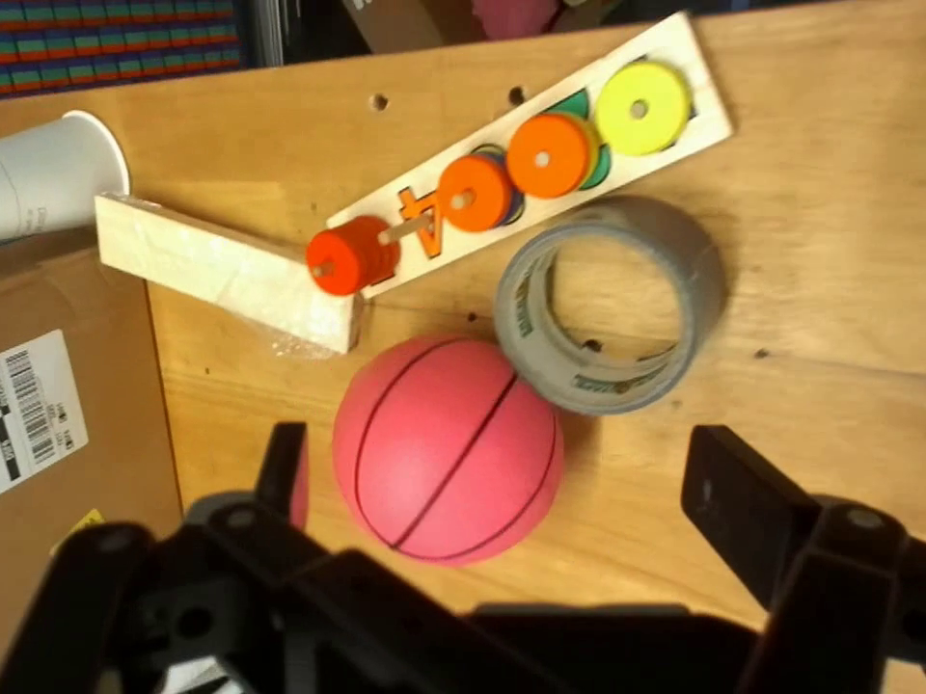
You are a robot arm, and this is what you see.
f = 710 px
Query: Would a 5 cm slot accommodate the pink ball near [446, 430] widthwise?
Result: No.
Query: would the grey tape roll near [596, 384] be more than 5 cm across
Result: Yes.
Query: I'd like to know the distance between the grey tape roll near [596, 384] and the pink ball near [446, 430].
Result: Roughly 7.6 cm.
